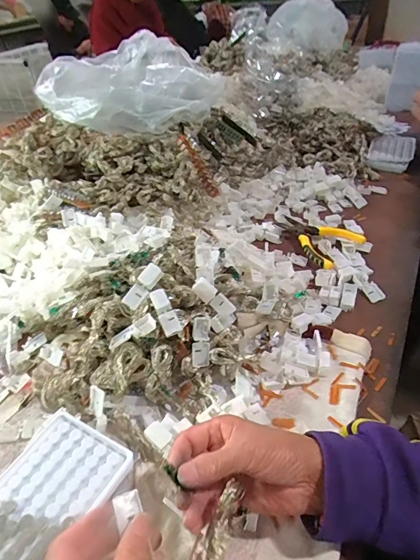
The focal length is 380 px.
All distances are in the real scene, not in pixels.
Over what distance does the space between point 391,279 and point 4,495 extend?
539 mm

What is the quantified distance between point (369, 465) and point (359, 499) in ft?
0.08

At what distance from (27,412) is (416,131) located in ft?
3.56

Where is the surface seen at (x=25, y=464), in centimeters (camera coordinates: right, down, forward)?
(-16.8, 16.9, 34.6)

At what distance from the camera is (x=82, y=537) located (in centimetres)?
26.0

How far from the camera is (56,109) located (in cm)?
68.5

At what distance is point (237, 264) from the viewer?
1.875 ft

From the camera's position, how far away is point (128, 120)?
0.70 meters

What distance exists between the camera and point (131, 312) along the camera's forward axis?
0.42 metres

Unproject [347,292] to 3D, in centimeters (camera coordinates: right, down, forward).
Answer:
(19.6, 1.8, 54.2)

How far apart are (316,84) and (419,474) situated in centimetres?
110.3

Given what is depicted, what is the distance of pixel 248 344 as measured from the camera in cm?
46.2

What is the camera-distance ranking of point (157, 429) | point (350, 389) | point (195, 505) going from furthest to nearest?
1. point (350, 389)
2. point (157, 429)
3. point (195, 505)

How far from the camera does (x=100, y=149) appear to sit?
687mm

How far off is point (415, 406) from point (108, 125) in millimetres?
1185

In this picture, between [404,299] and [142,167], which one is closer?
[404,299]

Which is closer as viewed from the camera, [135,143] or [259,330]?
[259,330]

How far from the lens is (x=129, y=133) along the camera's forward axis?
0.68 meters

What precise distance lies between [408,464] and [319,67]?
119.9 cm

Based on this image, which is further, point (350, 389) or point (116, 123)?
point (116, 123)

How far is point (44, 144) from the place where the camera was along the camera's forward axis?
75.9 centimetres

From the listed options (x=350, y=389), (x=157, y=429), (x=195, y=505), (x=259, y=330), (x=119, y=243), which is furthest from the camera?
(x=119, y=243)

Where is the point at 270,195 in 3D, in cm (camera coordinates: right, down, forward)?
(12.3, -17.2, 77.3)
